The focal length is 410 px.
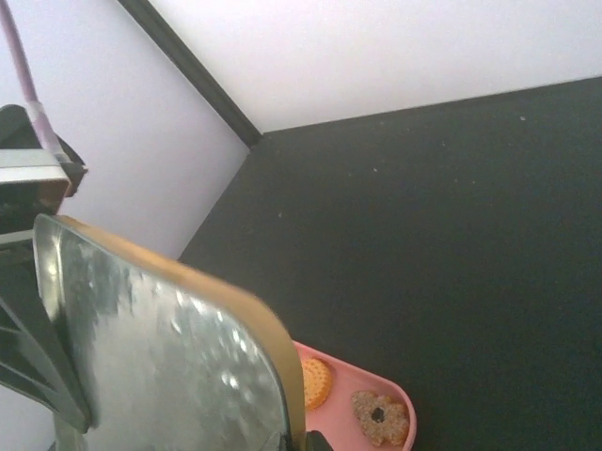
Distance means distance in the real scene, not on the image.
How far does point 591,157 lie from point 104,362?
1.365 ft

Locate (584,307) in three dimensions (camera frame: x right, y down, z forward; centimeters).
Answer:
(20.4, 5.9, 29.7)

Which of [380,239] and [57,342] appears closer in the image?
[57,342]

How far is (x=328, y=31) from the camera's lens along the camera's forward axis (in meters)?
0.557

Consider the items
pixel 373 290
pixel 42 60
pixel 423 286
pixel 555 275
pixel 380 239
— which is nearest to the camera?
pixel 555 275

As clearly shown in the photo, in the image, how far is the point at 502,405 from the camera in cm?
28.7

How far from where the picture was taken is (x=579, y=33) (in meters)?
0.417

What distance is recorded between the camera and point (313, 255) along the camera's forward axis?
1.649 feet

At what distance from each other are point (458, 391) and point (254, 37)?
0.563m

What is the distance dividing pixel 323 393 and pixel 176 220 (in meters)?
0.507

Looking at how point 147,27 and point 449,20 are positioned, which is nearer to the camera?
point 449,20

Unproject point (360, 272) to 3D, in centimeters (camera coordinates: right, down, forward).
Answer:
(6.4, 5.1, 44.1)

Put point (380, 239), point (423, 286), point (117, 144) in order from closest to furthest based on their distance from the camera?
point (423, 286) → point (380, 239) → point (117, 144)

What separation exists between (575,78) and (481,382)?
1.180 feet

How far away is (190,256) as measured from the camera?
0.677m

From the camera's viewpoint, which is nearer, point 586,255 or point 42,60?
point 586,255

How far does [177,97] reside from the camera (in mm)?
762

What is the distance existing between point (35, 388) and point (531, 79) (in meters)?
0.555

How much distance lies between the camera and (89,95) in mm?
655

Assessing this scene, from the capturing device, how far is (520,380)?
0.956 feet

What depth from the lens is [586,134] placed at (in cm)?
38.7

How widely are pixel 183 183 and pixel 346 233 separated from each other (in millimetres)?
411

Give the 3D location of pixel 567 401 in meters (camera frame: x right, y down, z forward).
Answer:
(0.174, 0.115, 0.269)
